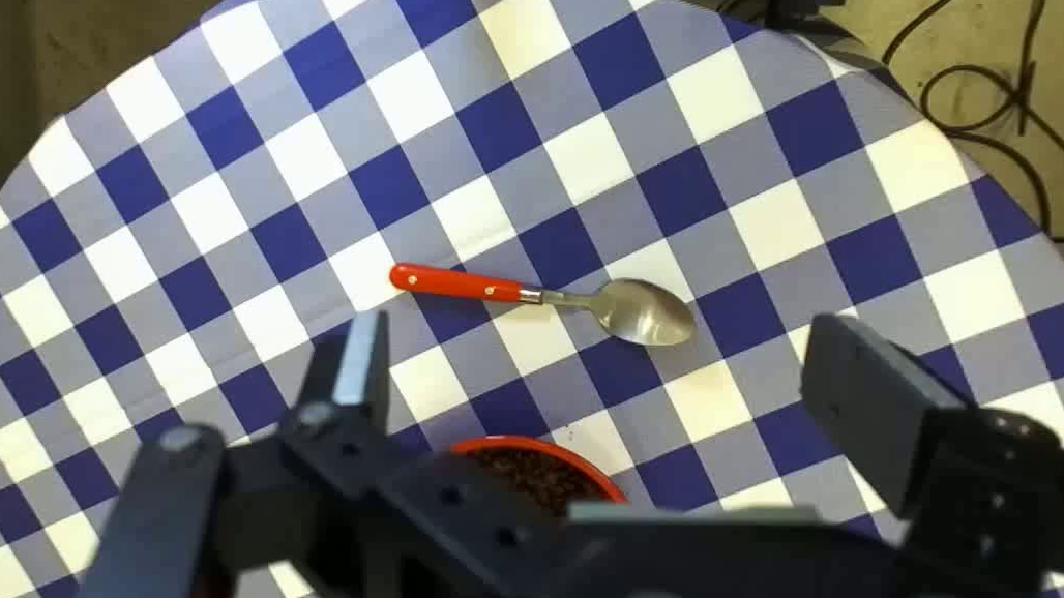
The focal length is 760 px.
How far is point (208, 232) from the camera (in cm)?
52.1
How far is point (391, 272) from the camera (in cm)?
49.7
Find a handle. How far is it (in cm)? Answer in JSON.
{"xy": [420, 279], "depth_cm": 49.2}
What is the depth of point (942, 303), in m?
0.448
